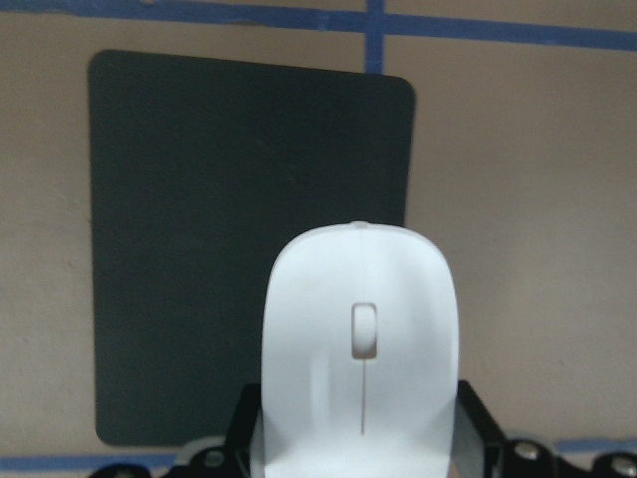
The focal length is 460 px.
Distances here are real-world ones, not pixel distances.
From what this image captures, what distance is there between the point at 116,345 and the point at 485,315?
0.666 ft

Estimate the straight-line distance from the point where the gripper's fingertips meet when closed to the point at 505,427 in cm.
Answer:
16.4

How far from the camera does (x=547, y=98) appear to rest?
9.70 inches

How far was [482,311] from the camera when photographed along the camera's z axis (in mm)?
263

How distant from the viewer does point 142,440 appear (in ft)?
0.838

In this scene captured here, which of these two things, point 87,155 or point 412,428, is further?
point 87,155

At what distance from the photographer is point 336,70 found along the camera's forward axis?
23.3 cm

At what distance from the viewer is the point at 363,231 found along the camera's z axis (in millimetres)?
142

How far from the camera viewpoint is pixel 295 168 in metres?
0.237

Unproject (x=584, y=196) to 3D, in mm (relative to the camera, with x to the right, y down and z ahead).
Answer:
(149, -25, 259)

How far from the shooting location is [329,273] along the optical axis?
14.0 centimetres

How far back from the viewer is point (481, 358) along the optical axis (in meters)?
0.268

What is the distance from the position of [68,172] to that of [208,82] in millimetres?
82

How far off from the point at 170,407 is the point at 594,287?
0.824 ft

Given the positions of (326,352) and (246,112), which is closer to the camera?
(326,352)

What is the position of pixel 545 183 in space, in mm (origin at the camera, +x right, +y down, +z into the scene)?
(125, -31, 254)

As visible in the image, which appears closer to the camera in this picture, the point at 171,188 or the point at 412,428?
the point at 412,428

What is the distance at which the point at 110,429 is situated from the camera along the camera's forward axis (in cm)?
25.2

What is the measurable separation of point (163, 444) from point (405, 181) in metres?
0.197

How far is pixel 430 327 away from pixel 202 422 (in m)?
0.169

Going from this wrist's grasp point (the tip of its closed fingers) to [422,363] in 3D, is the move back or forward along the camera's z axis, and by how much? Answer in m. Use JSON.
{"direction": "back", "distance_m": 0.018}

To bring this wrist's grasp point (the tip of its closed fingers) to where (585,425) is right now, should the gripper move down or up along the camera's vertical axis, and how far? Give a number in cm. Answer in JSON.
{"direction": "down", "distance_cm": 5.7}

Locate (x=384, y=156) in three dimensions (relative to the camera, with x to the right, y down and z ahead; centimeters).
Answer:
(3.4, -4.4, 24.1)

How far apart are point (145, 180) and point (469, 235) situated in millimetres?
173

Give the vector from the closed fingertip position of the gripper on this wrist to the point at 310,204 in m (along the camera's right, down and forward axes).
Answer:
(-0.017, -0.077, 0.081)
